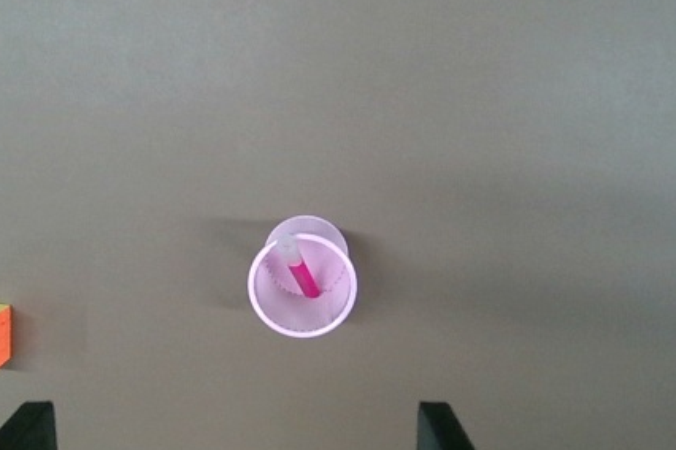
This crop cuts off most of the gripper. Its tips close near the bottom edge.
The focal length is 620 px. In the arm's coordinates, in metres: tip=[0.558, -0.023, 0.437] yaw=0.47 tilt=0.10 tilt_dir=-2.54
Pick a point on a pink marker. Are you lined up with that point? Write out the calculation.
Pink marker: at (288, 246)
Spot straight below the gripper: (306, 233)
Offset right in the image ≈ -0.012 m
Offset up in the image ≈ -0.002 m
Image right, in the arm's axes = (cos(yaw), sin(yaw)) = (cos(0.47), sin(0.47)) = (0.892, 0.453)
Image up, in the arm's axes = (-sin(yaw), cos(yaw)) = (-0.453, 0.892)
Move = offset right × image right + offset up × image up = -0.012 × (0.892, 0.453) + (-0.002) × (-0.453, 0.892) = (-0.010, -0.007) m
Goal = tip + move = (0.558, -0.023) + (-0.010, -0.007) = (0.548, -0.030) m
Length of the move = √((-0.010)² + (-0.007)²) = 0.012 m
Lined up (within 0.02 m)? 0.012 < 0.02, so yes
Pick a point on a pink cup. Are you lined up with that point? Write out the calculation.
Pink cup: at (294, 314)
Spot straight below the gripper: (306, 233)
Offset right in the image ≈ -0.013 m
Offset up in the image ≈ -0.073 m
Image right, in the arm's axes = (cos(yaw), sin(yaw)) = (cos(0.47), sin(0.47)) = (0.892, 0.453)
Image up, in the arm's axes = (-sin(yaw), cos(yaw)) = (-0.453, 0.892)
Move = offset right × image right + offset up × image up = -0.013 × (0.892, 0.453) + (-0.073) × (-0.453, 0.892) = (0.021, -0.071) m
Goal = tip + move = (0.558, -0.023) + (0.021, -0.071) = (0.579, -0.094) m
Length of the move = √(0.021² + (-0.071)²) = 0.074 m
Lined up (within 0.02 m)? 0.074 ≥ 0.02, so no
